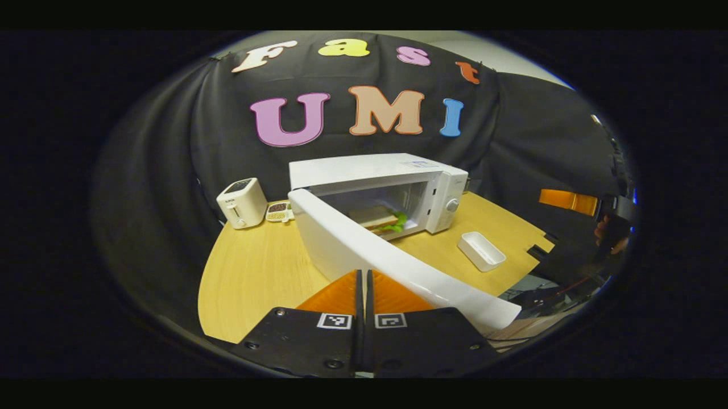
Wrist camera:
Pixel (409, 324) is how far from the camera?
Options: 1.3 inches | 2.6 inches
2.6 inches
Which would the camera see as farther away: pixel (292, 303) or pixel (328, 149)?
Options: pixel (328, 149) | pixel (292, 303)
pixel (328, 149)
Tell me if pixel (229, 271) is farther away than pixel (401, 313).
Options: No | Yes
Yes
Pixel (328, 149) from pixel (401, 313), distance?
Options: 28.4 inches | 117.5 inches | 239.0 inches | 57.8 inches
28.4 inches
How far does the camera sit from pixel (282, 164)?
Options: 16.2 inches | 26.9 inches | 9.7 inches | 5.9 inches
26.9 inches
